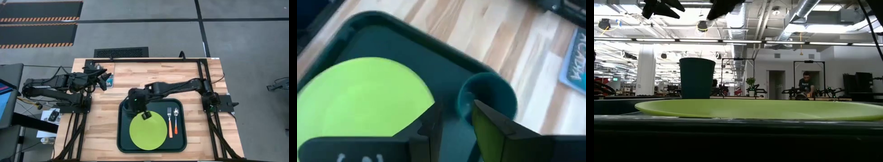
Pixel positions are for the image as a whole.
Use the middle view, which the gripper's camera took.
Judging from the image, how far is point (571, 34) from point (384, 26), in centimetres?
=> roughly 45.9 cm
Could you estimate how far the small booklet located at (574, 67) is from the camera, in centimetres?
=> roughly 35.0 cm
What distance is point (571, 34) from the camera at, in centimetres?
=> roughly 37.3 cm
How far away from the viewer does point (410, 15) sit, in centimetres?
=> roughly 33.3 cm
Can you see whether point (439, 75) or point (524, 35) is farther from the camera?
=> point (524, 35)
